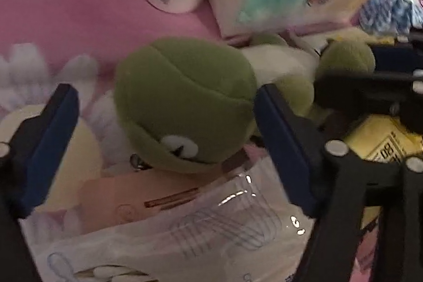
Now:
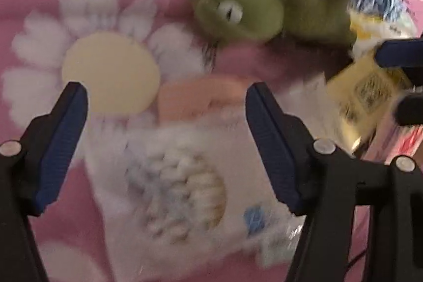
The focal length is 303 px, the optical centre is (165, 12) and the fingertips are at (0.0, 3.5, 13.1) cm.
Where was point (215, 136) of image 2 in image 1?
[156, 243]
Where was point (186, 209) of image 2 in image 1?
out of view
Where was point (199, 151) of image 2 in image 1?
[136, 265]
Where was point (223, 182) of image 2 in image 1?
out of view
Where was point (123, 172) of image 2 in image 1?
out of view
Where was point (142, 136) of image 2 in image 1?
[68, 246]
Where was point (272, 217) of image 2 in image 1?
out of view
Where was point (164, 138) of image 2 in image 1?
[94, 248]
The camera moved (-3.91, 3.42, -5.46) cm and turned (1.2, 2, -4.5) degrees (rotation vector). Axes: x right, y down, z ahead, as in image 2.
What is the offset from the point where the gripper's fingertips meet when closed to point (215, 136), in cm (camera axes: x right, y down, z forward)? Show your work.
In image 1: (156, 243)
Lens distortion: too large to triangulate
Estimated depth ≈ 15.0 cm
Right of the camera ≈ 2.7 cm
Down from the camera ≈ 6.6 cm
Offset = (right, down, depth) − fingertips = (2.7, 6.6, 15.0) − (0.0, 3.5, 13.1) = (2.7, 3.1, 1.9) cm
Would closing now pinch that exact spot? no
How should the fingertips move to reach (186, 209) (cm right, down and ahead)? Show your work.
In image 1: out of view, so can't triangulate
Estimated depth ≈ 12.4 cm
Right of the camera ≈ 1.0 cm
Down from the camera ≈ 9.6 cm
Offset = (right, down, depth) − fingertips = (1.0, 9.6, 12.4) − (0.0, 3.5, 13.1) = (1.0, 6.1, -0.7) cm
Would closing now pinch that exact spot? no
